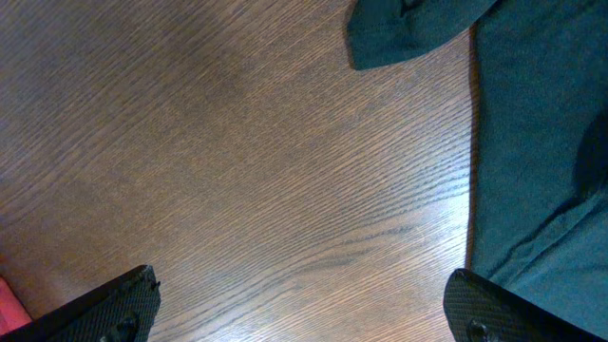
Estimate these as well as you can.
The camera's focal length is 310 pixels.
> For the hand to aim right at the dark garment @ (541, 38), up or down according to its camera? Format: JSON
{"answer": "up"}
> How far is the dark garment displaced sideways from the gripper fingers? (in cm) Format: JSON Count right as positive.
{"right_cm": 14.1}
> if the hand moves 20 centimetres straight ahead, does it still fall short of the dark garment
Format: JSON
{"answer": false}
